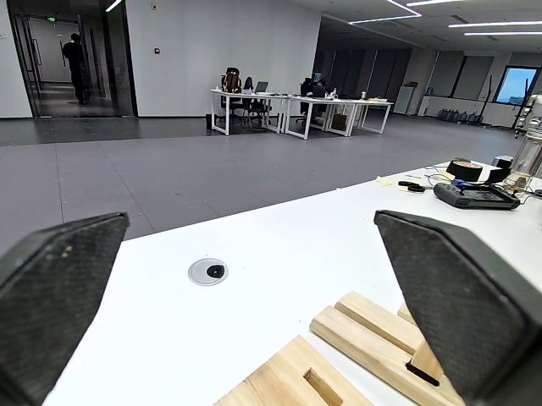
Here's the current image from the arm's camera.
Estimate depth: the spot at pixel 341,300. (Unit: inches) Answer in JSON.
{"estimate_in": 13.2}
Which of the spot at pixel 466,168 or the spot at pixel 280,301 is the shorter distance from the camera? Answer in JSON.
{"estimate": "spot at pixel 280,301"}
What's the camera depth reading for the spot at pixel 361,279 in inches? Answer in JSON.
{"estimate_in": 16.2}
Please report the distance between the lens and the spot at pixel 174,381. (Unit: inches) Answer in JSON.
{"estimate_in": 9.7}
